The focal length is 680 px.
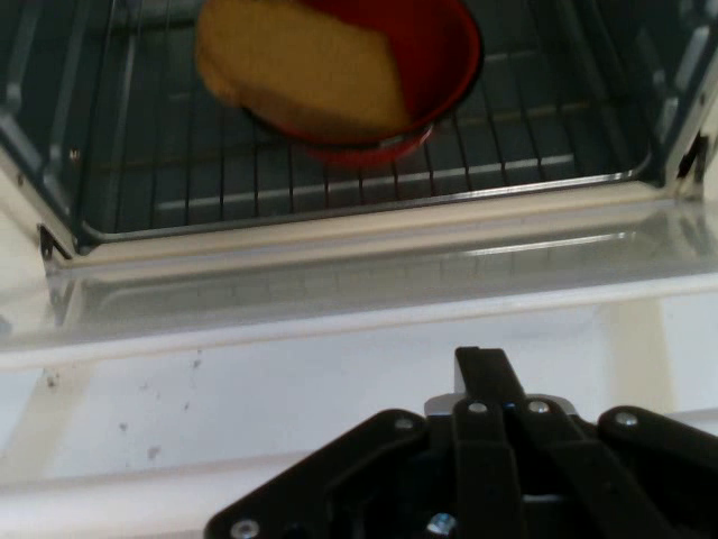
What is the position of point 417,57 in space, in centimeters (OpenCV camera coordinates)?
(3.8, -13.9, 44.9)

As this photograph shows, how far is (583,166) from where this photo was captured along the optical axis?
0.458 m

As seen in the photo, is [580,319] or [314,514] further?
[580,319]

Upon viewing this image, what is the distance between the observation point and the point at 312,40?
43.0 cm

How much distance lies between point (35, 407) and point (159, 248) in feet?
0.406

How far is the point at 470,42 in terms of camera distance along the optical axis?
1.331 ft

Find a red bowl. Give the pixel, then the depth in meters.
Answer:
[442, 55], 0.435 meters

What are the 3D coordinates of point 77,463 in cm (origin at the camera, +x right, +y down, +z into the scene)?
(-16.7, 11.5, 40.6)

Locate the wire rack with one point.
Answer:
(226,168)

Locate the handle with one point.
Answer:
(168, 492)

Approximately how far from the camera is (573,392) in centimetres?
39.5

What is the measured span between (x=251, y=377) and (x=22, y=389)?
0.482 ft

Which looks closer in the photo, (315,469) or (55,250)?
(315,469)

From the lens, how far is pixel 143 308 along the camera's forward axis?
42.2 centimetres

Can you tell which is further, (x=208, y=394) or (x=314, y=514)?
(x=208, y=394)

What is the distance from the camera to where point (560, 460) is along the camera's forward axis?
0.110 meters

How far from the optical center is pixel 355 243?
1.427 ft

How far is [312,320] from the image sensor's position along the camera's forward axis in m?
0.298

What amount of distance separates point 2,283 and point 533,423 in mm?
372

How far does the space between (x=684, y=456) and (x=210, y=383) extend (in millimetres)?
341

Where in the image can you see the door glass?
[337,280]
